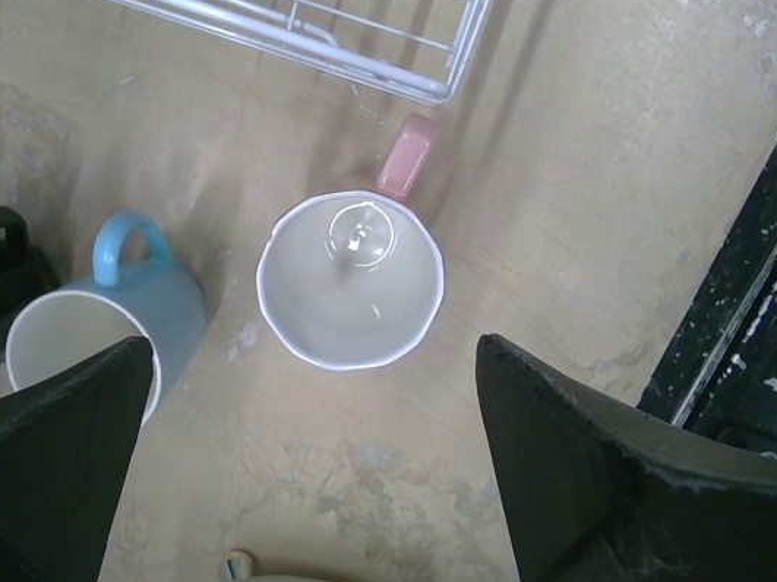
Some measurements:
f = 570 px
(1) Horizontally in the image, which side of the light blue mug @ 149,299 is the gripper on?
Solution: right
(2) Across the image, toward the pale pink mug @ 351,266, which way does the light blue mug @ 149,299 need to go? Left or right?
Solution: right
